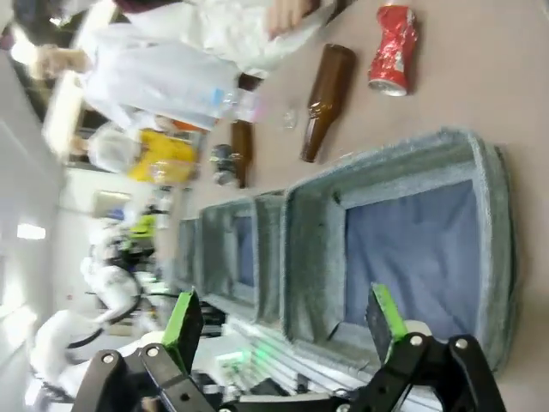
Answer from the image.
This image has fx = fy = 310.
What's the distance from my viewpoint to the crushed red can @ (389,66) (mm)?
It's about 338 mm away.
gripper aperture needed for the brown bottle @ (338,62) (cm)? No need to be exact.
5 cm
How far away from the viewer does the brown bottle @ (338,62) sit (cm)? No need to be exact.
Looks like 44 cm.
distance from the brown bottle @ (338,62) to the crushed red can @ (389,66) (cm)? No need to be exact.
approx 12 cm
